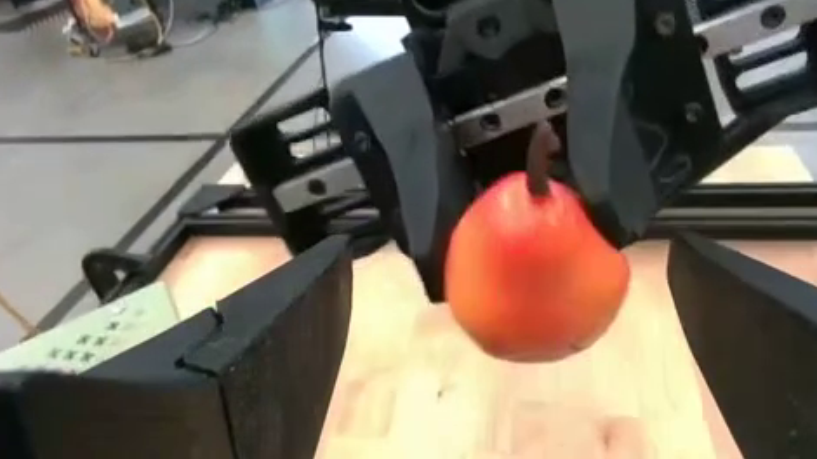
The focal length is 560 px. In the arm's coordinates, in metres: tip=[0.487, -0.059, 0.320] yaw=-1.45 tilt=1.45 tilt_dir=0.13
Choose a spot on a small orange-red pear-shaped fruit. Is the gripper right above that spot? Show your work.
Small orange-red pear-shaped fruit: at (534, 270)
Where the gripper would land: below the image
Error right in the image ~ 0.003 m
Error up in the image ~ -0.019 m, ignoring height (the point only appears above the landing spot because of the viewpoint)
Image right, in the arm's axes = (cos(yaw), sin(yaw)) = (cos(-1.45), sin(-1.45)) = (0.121, -0.993)
Image up, in the arm's axes = (-sin(yaw), cos(yaw)) = (0.993, 0.121)
Move = error right * image right + error up * image up = 0.003 * (0.121, -0.993) + (-0.019) * (0.993, 0.121) = (-0.019, -0.005) m
New position = tip + move = (0.487, -0.059) + (-0.019, -0.005) = (0.468, -0.064) m
Length of the move = sqrt((-0.019)**2 + (-0.005)**2) = 0.01965 m
Lined up (within 0.02 m)? 0.01965 < 0.02, so yes
